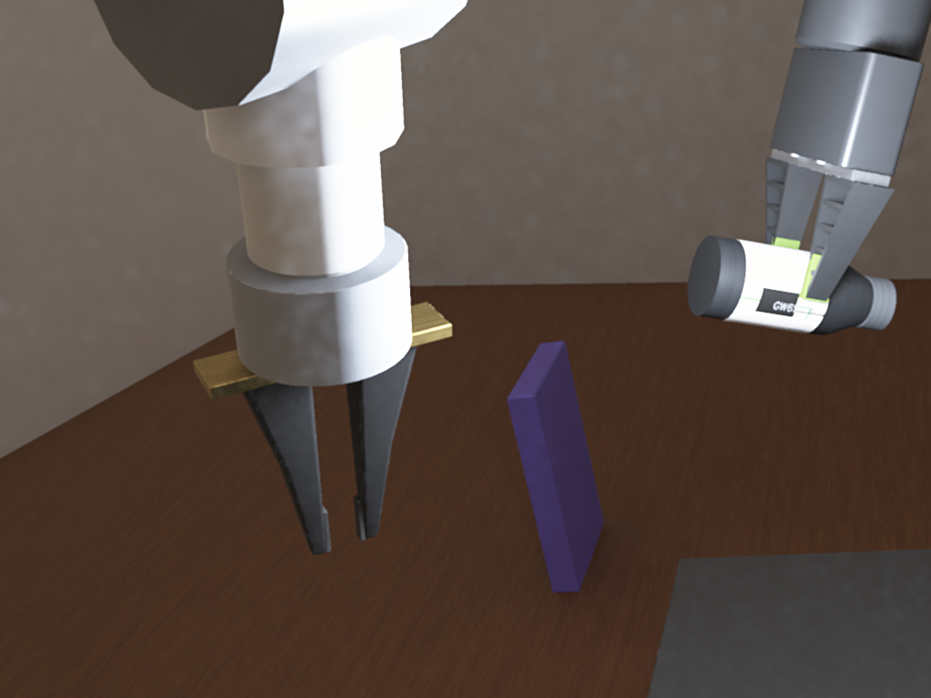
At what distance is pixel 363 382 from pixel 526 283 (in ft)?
11.494

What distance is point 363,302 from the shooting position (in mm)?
444

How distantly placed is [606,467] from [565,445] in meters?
0.456

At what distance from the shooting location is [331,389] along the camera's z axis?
136.54 inches

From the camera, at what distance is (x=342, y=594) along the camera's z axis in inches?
92.80

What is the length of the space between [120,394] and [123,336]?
0.195 meters

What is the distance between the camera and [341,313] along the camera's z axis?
44.2cm

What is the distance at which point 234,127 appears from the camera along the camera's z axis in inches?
16.11

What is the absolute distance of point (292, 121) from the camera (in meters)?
0.403

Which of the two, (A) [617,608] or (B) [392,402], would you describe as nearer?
(B) [392,402]

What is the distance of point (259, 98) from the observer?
15.73 inches

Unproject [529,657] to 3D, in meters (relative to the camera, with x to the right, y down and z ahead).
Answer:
(0.109, 0.524, 2.019)

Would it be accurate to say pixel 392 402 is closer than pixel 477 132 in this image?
Yes

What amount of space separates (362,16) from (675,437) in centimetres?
235.3

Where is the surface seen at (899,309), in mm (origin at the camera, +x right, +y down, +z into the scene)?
(1115, -102, 3052)

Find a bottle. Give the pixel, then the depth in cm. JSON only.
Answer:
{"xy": [775, 290], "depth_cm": 64.5}

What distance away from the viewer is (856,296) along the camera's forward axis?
65.7 centimetres

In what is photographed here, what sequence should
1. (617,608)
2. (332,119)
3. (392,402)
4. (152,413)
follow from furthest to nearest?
(152,413) → (617,608) → (392,402) → (332,119)
